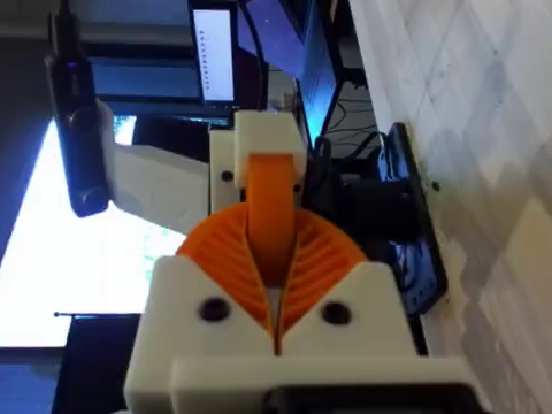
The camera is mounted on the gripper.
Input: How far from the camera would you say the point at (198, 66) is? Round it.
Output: Close to 2.1 meters.
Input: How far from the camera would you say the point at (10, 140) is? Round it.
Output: Close to 3.0 meters.
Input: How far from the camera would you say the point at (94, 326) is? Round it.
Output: Close to 1.9 meters.
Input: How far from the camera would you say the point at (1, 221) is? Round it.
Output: Close to 2.6 meters.
